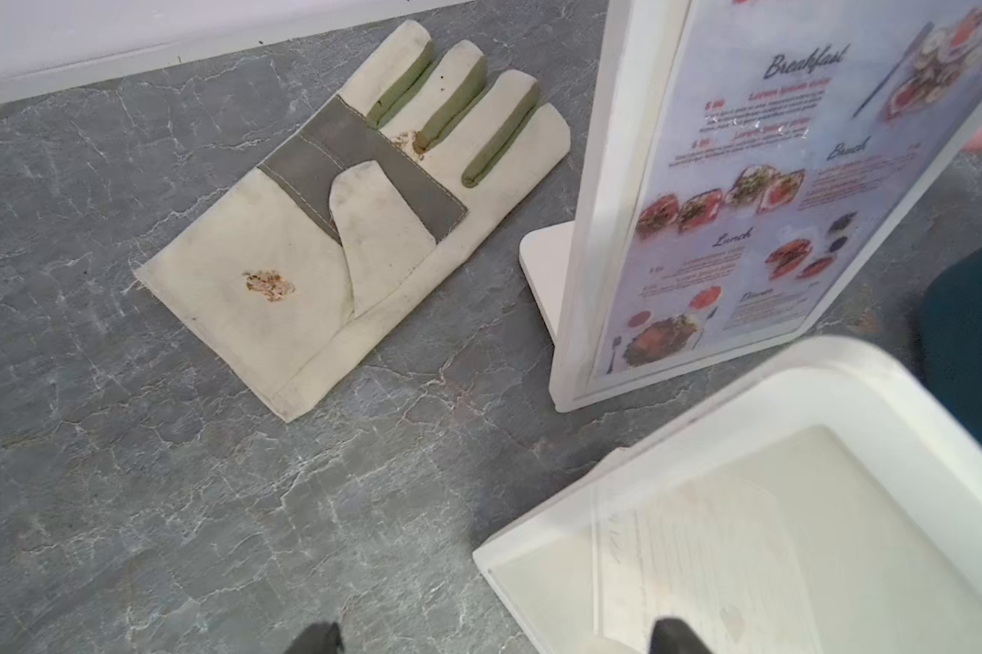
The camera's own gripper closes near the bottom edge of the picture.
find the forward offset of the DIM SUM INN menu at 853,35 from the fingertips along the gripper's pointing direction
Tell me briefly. Something like 4.4 in.
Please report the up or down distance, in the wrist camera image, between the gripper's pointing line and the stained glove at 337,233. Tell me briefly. Should be 0.7 in up.
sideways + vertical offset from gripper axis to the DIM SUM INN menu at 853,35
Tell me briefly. Shift 4.3 in to the right and 4.1 in up.
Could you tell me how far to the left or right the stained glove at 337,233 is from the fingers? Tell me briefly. Close to 3.6 in to the left.
